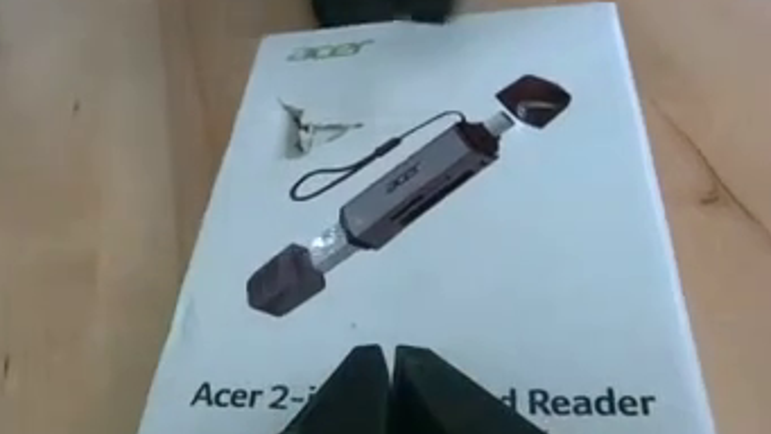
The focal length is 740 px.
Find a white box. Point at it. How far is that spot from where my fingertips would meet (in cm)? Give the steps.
Where the fingertips would meet: at (406, 385), depth ~ 10.9 cm
White box: at (523, 283), depth ~ 9.7 cm
Forward = object depth - fingertip depth = 9.7 - 10.9 = -1.2 cm
Right of the fingertips ~ 1.4 cm
Down from the fingertips ~ -1.5 cm
Straight-line distance = sqrt(forward**2 + right**2 + down**2) = sqrt((-1.2)**2 + 1.4**2 + (-1.5)**2) = 2.4 cm
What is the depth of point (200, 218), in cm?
12.5
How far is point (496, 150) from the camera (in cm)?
11.2
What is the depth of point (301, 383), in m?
0.09
